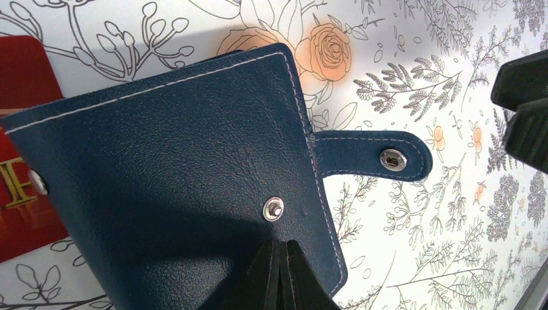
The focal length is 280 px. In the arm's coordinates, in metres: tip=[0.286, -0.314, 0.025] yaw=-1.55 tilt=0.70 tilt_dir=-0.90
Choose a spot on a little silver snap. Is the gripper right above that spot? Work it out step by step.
Little silver snap: at (393, 157)
Where the gripper would land: (253, 239)
Offset right in the image ~ 0.032 m
Offset up in the image ~ 0.032 m
Image right, in the arm's axes = (cos(yaw), sin(yaw)) = (cos(-1.55), sin(-1.55)) = (0.021, -1.000)
Image up, in the arm's axes = (-sin(yaw), cos(yaw)) = (1.000, 0.021)
Move = offset right * image right + offset up * image up = 0.032 * (0.021, -1.000) + 0.032 * (1.000, 0.021) = (0.033, -0.031) m
Target = tip + move = (0.286, -0.314) + (0.033, -0.031) = (0.319, -0.345) m
Length of the move = sqrt(0.033**2 + (-0.031)**2) = 0.045 m
Lined up (within 0.02 m)? 0.045 >= 0.02, so no
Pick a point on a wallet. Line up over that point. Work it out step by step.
Wallet: at (164, 154)
Where the gripper would land: (253, 239)
Offset right in the image ~ -0.037 m
Offset up in the image ~ 0.036 m
Image right, in the arm's axes = (cos(yaw), sin(yaw)) = (cos(-1.55), sin(-1.55)) = (0.021, -1.000)
Image up, in the arm's axes = (-sin(yaw), cos(yaw)) = (1.000, 0.021)
Move = offset right * image right + offset up * image up = -0.037 * (0.021, -1.000) + 0.036 * (1.000, 0.021) = (0.035, 0.038) m
Target = tip + move = (0.286, -0.314) + (0.035, 0.038) = (0.321, -0.276) m
Length of the move = sqrt(0.035**2 + 0.038**2) = 0.052 m
Lined up already (within 0.02 m)? 0.052 >= 0.02, so no
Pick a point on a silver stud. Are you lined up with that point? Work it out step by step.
Silver stud: at (37, 182)
Where the gripper would land: (253, 239)
Offset right in the image ~ -0.064 m
Offset up in the image ~ 0.030 m
Image right, in the arm's axes = (cos(yaw), sin(yaw)) = (cos(-1.55), sin(-1.55)) = (0.021, -1.000)
Image up, in the arm's axes = (-sin(yaw), cos(yaw)) = (1.000, 0.021)
Move = offset right * image right + offset up * image up = -0.064 * (0.021, -1.000) + 0.030 * (1.000, 0.021) = (0.029, 0.065) m
Target = tip + move = (0.286, -0.314) + (0.029, 0.065) = (0.315, -0.249) m
Length of the move = sqrt(0.029**2 + 0.065**2) = 0.071 m
Lined up (within 0.02 m)? 0.071 >= 0.02, so no
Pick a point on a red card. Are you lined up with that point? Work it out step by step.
Red card: at (31, 226)
Where the gripper would land: (253, 239)
Offset right in the image ~ -0.068 m
Offset up in the image ~ 0.016 m
Image right, in the arm's axes = (cos(yaw), sin(yaw)) = (cos(-1.55), sin(-1.55)) = (0.021, -1.000)
Image up, in the arm's axes = (-sin(yaw), cos(yaw)) = (1.000, 0.021)
Move = offset right * image right + offset up * image up = -0.068 * (0.021, -1.000) + 0.016 * (1.000, 0.021) = (0.015, 0.068) m
Target = tip + move = (0.286, -0.314) + (0.015, 0.068) = (0.301, -0.246) m
Length of the move = sqrt(0.015**2 + 0.068**2) = 0.070 m
Lined up (within 0.02 m)? 0.070 >= 0.02, so no
